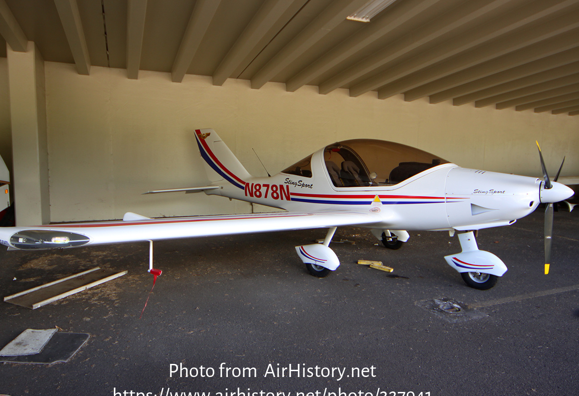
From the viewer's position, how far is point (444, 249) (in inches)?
191

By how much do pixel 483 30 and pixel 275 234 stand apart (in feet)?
16.1

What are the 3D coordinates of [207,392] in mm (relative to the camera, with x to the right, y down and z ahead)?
(-465, 1091, 1727)

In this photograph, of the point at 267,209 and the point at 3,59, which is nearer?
the point at 3,59

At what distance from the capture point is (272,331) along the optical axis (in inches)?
95.0

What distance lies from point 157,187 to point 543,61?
888 centimetres

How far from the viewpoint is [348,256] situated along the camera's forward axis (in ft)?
14.6

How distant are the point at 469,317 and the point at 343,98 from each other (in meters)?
7.10

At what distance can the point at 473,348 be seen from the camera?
2.25 m

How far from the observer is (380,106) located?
913cm

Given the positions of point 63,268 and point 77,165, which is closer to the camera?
point 63,268

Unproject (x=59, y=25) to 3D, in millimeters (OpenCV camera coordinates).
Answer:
(-3717, -2789, 4581)

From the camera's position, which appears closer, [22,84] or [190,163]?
[22,84]

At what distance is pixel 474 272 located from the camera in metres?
3.33

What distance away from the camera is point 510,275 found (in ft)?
12.2

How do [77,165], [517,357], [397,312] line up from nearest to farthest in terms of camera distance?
[517,357] → [397,312] → [77,165]

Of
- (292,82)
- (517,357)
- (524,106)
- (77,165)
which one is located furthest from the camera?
(524,106)

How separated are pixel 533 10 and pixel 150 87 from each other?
7.05 metres

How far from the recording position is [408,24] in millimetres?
4918

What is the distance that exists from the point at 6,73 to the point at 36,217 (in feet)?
9.98

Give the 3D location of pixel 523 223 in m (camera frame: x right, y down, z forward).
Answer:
(5.08, 0.55, 6.98)

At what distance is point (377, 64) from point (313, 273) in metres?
4.72

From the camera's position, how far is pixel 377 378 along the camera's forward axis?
192 cm
